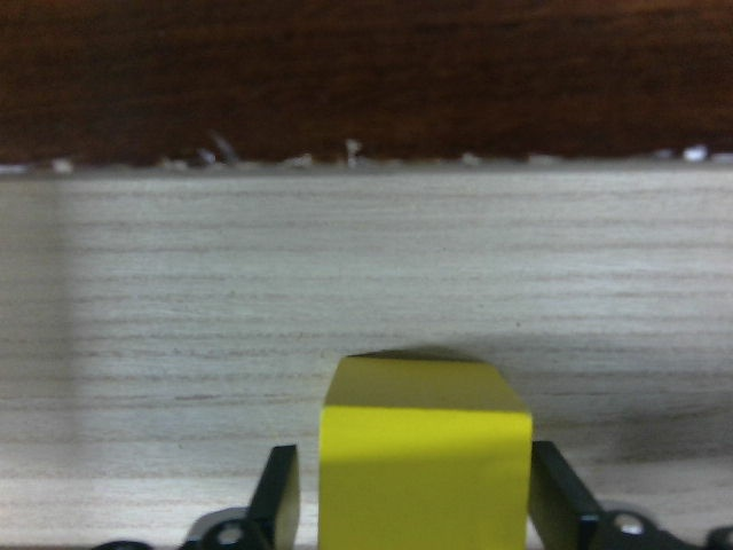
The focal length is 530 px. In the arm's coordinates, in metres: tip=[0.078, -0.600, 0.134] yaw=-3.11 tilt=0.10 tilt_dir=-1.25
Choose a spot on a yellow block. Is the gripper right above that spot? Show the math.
Yellow block: pixel (426, 440)
Spot straight below the gripper: (410, 467)
Gap right in the picture: about 0.003 m
Gap up in the picture: about 0.020 m
Picture right, in the arm's axes = (cos(yaw), sin(yaw)) = (cos(-3.11), sin(-3.11)) = (-1.000, -0.032)
Picture up, in the arm's axes = (-sin(yaw), cos(yaw)) = (0.032, -1.000)
Move = gap right * picture right + gap up * picture up = 0.003 * (-1.000, -0.032) + 0.020 * (0.032, -1.000) = (-0.002, -0.020) m
Target = tip + move = (0.078, -0.600) + (-0.002, -0.020) = (0.076, -0.620) m
Length of the move = sqrt((-0.002)^2 + (-0.020)^2) = 0.02010 m
Lined up (within 0.02 m)? 0.02010 >= 0.02, so no
